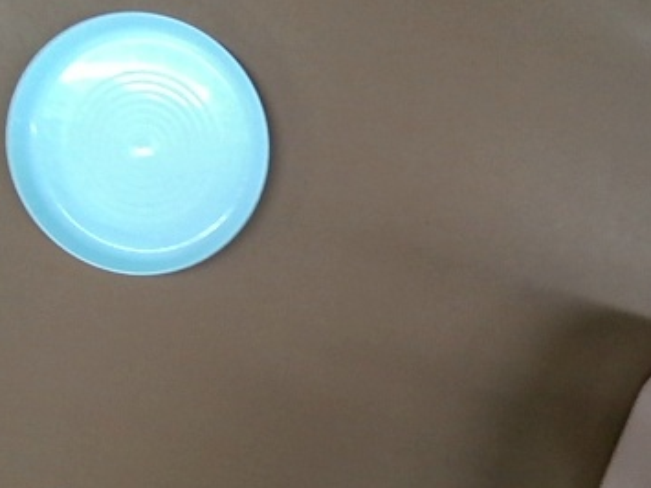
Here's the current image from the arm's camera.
Measured from the camera, the spot at pixel (644,406) is 54.2 centimeters away.
The distance from the blue plate located at (138,145) to the spot at pixel (85,448) is 24.1 centimeters.
In this image, the depth of the spot at pixel (85,448) is roughly 55.4 centimeters.
From the lens, the spot at pixel (55,417) is about 54.9 centimeters away.
The segment joining the spot at pixel (459,437) and the spot at pixel (644,406) has a length of 14.4 centimeters.
The blue plate located at (138,145) has a depth from the camera of 52.0 centimeters.
